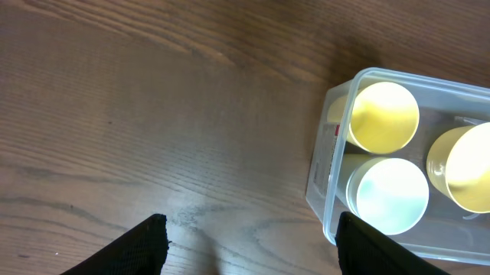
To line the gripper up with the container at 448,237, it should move 30.9 cm to the right and 23.1 cm down.
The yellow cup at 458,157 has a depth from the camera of 32.8 cm.
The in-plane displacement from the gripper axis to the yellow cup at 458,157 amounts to 28.2 cm to the right and 9.6 cm down.
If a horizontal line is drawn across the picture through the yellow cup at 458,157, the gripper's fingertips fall below it.
